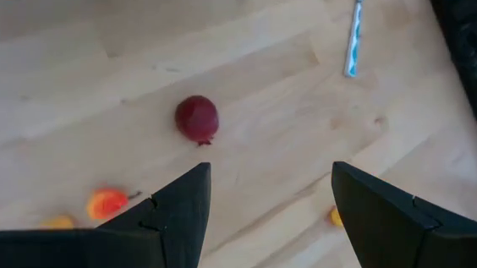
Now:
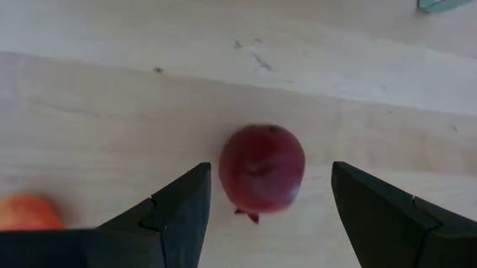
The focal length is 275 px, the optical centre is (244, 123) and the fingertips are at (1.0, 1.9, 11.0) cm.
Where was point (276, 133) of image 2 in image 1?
[193, 99]
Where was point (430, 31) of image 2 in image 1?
[251, 3]
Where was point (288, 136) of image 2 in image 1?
[197, 97]
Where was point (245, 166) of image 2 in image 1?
[187, 120]
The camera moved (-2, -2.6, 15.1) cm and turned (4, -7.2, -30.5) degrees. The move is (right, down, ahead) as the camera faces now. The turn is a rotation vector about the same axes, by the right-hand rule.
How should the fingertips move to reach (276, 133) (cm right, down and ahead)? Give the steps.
In image 1: (193, 99)
Lens distortion: small
Corrected for the turn = (193, 99) rotated by (-4, 7.2, 30.5) degrees = (241, 104)
Parallax in x = 241 - 276 = -35 px
Pixels from centre = 241 - 244 = -3 px
Depth = (focal length * move right - pixels from centre * move ahead) / parallax = (275 * (-2) - (-3) * 15.1) / (-35) = (-550 - (-45.3)) / (-35) = -504.7 / (-35) = 14.4 cm
Right of the camera = (x - centre x) * depth / focal length = (276 - 244) * 14.4 / 275 = 1.7 cm
Down from the camera = (y - centre y) * depth / focal length = (133 - 123) * 14.4 / 275 = 0.5 cm
From the fingertips = (right, down, depth) - fingertips = (1.7, 0.5, 14.4) - (1.0, 1.9, 11.0) = (0.7, -1.4, 3.4) cm
Would closing now pinch that exact spot? no
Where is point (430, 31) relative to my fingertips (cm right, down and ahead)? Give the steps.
In image 1: (251, 3)
Lens distortion: small
Corrected for the turn = (251, 3) rotated by (-4, 7.2, 30.5) degrees = (339, 51)
Parallax in x = 339 - 430 = -91 px
Pixels from centre = 339 - 244 = 95 px
Depth = (focal length * move right - pixels from centre * move ahead) / parallax = (275 * (-2) - 95 * 15.1) / (-91) = (-550 - 1434.5) / (-91) = -1984.5 / (-91) = 21.8 cm
Right of the camera: about 15.0 cm
Down from the camera: about -7.4 cm
From the fingertips = (right, down, depth) - fingertips = (15.0, -7.4, 21.8) - (1.0, 1.9, 11.0) = (14.0, -9.3, 10.8) cm
Would closing now pinch that exact spot? no
